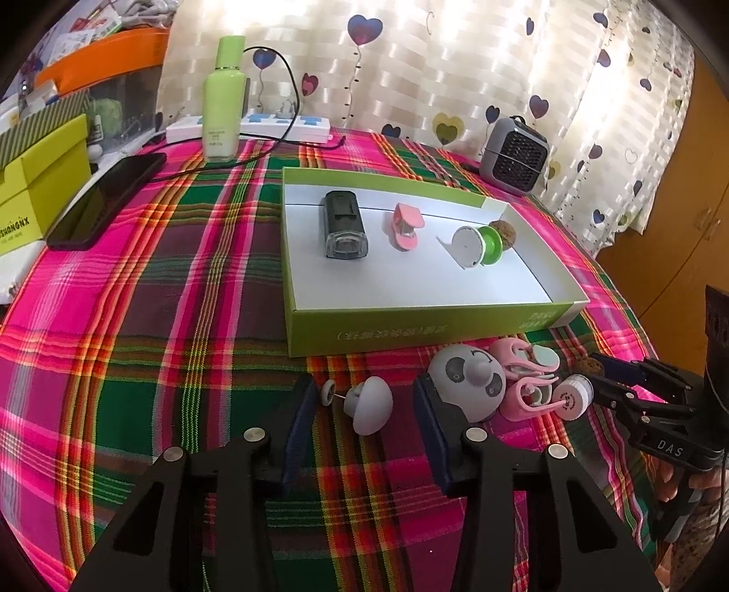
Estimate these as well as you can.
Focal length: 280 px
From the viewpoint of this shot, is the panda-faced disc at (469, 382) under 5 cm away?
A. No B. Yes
A.
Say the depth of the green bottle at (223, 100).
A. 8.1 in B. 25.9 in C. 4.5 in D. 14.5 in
A.
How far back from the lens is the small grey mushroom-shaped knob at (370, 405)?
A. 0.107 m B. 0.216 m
A.
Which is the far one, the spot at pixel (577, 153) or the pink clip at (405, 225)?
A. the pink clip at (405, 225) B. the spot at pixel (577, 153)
B.
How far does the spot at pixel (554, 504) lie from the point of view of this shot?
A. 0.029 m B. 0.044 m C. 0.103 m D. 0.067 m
B.
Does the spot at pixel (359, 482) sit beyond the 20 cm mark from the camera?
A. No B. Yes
A.
